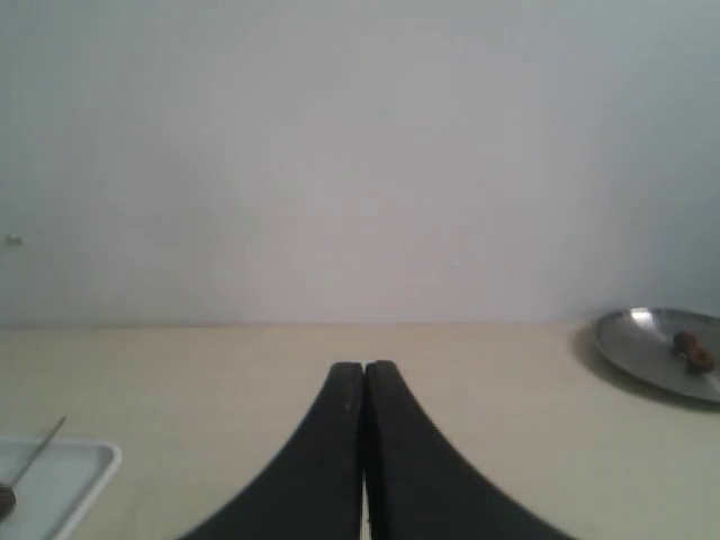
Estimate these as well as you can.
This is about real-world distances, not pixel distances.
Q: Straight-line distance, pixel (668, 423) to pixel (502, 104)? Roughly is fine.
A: About 14 in
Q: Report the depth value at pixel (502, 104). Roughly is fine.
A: About 24 in
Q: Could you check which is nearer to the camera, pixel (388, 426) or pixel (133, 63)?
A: Pixel (388, 426)
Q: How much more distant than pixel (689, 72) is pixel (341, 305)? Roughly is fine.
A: About 5 in
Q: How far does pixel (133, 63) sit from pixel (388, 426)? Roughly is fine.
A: About 24 in
